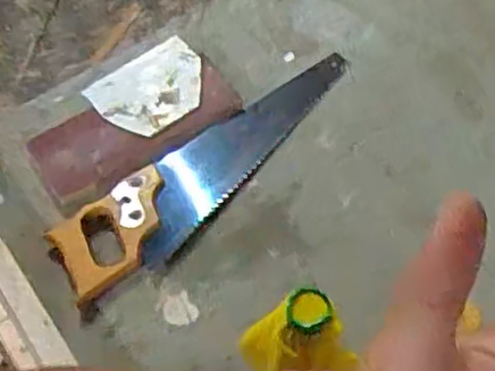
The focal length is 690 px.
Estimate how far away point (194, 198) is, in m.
0.748
